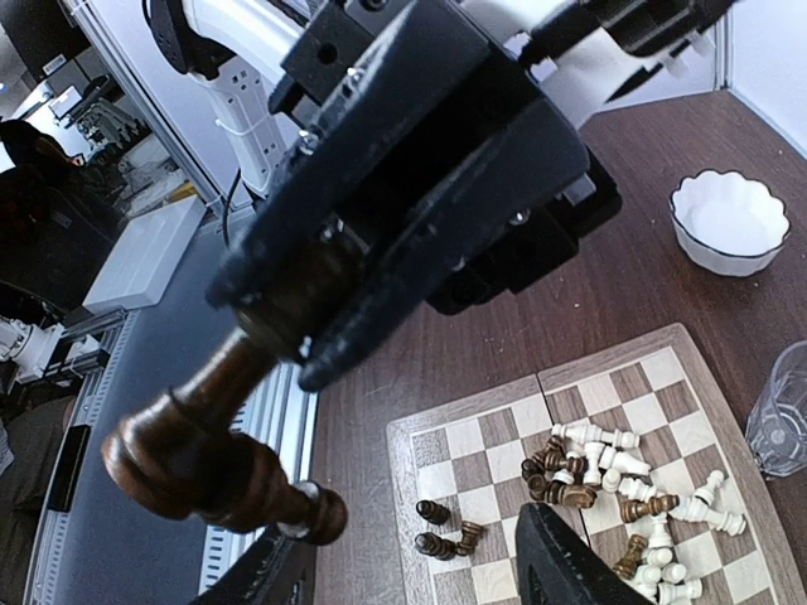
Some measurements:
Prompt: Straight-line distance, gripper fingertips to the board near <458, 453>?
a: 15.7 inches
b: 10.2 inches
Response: b

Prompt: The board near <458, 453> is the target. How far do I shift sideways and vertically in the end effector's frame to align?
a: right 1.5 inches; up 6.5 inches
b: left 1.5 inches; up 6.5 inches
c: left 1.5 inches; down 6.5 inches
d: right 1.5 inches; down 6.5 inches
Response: d

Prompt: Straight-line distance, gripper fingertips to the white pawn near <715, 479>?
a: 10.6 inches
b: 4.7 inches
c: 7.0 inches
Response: a

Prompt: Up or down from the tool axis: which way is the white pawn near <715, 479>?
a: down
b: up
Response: a

